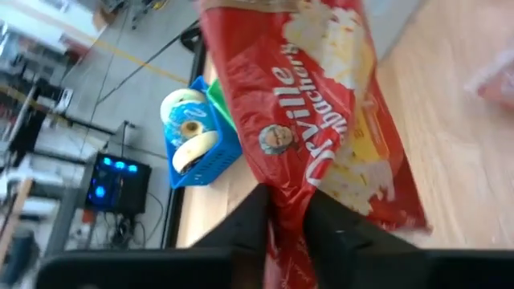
Q1. Relative to the gripper, is the green basket at 214,92 on the left? (yes/no)
A1. yes

Q2. For a student exercise: find the displacement, in the gripper frame, from the fingertips to the popcorn packet at 291,50. Give it in cm.
A2. 0.3 cm right, 5.6 cm up and 1.8 cm forward

Q3. Is the blue basket at 223,153 found on the right side of the jaws from the camera's view? (yes/no)
A3. no

Q4. fingertips to the blue basket at 223,153, forward component along the approach axis only in cm?
A4. 23.1 cm

Q5. How far should I advance the hand so its fingertips are level with the green basket at 214,92 in cm?
A5. 29.0 cm

